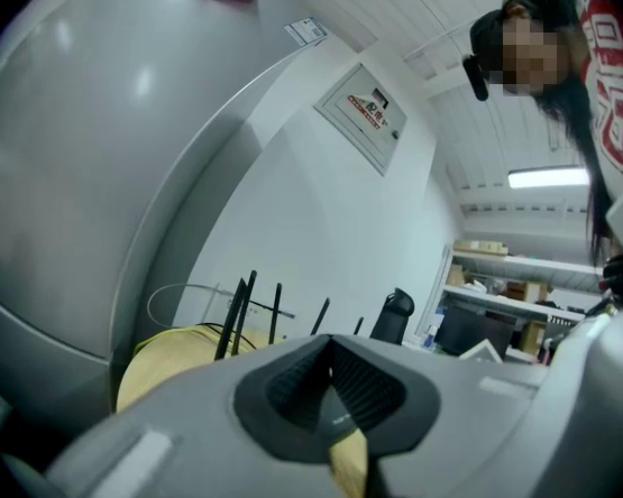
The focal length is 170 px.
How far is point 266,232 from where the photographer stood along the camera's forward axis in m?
0.517

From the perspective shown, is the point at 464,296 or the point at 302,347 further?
the point at 464,296

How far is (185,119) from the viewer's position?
163 millimetres

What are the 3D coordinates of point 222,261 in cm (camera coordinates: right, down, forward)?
(-26.3, 3.8, 47.2)

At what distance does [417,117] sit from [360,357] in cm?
127.8

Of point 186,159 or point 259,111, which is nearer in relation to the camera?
point 186,159

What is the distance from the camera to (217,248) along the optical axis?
462 millimetres

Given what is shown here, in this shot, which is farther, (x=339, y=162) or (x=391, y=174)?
(x=391, y=174)

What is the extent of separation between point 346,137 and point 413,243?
911 mm

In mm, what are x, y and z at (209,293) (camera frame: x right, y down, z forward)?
(-308, 132, 460)

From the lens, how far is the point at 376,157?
2.149ft

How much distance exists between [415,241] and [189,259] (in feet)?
4.460

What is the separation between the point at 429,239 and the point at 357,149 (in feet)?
3.461

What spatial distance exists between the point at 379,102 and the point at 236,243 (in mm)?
903

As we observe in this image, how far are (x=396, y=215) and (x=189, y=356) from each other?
891mm

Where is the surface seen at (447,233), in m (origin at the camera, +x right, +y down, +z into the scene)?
(1.337, -0.156, 1.388)

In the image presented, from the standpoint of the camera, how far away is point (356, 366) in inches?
2.95

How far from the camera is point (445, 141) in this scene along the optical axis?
1158 mm

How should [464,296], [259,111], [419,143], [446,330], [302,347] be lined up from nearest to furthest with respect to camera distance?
1. [302,347]
2. [259,111]
3. [419,143]
4. [446,330]
5. [464,296]

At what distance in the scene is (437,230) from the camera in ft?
4.216

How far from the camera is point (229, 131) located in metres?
0.464

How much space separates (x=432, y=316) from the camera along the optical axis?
1232 mm

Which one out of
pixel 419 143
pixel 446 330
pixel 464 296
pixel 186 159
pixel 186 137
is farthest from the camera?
pixel 464 296
